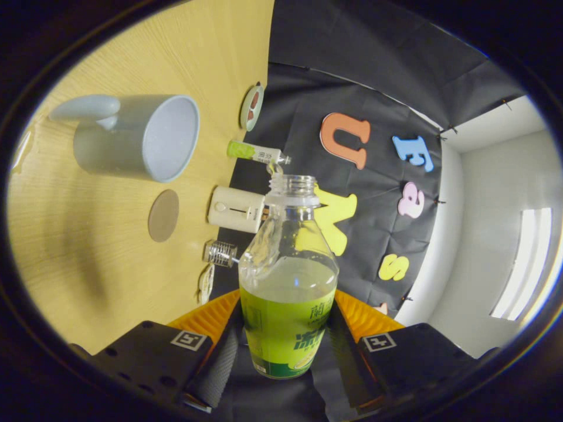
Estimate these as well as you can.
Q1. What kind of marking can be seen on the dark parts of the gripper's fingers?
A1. Square black-and-white tags

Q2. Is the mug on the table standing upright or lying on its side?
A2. The mug is standing upright on the table.

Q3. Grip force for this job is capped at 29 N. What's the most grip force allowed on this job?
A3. 29 N

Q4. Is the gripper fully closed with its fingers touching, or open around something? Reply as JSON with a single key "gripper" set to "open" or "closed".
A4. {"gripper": "open"}

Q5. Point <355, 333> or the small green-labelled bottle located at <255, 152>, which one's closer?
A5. point <355, 333>

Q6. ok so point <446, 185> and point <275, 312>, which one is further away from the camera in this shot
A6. point <446, 185>

